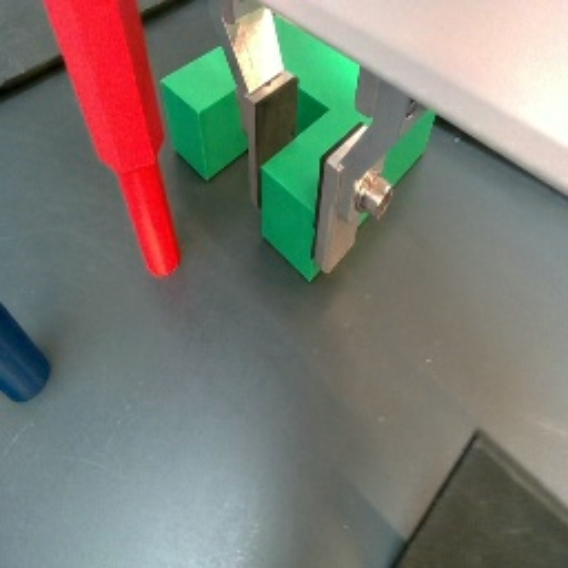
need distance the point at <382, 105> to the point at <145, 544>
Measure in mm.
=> My estimate is 118 millimeters.
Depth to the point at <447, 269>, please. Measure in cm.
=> The depth is 15.8 centimeters.
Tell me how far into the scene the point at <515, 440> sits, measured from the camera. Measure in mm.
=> That's 122 millimeters.
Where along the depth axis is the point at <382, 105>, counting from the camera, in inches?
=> Roughly 3.7 inches.
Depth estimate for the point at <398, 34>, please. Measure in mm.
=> Somewhere near 64 millimeters.
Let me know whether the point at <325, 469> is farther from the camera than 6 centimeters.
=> yes
